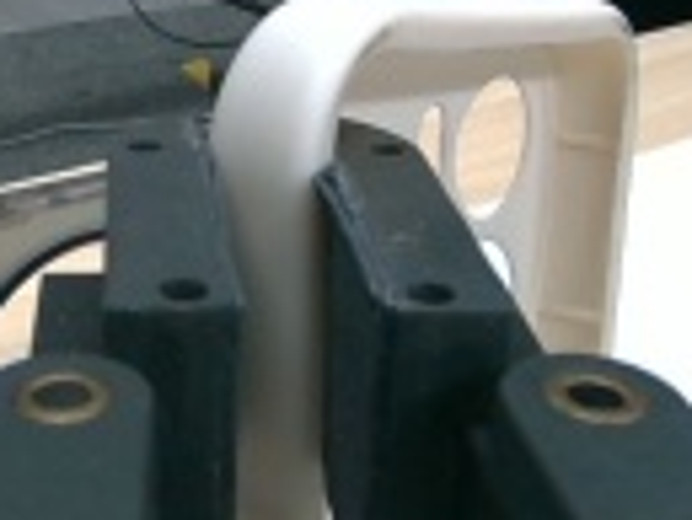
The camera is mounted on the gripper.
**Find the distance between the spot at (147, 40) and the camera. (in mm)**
Its depth is about 1786 mm.

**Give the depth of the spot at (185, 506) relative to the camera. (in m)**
Roughly 0.083 m from the viewpoint.

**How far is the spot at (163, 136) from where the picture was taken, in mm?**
About 111 mm from the camera.

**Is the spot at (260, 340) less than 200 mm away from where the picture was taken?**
Yes.

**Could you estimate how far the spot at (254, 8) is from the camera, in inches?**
The spot at (254, 8) sits about 75.2 in away.

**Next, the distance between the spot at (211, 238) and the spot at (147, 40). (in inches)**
Close to 69.2 in.

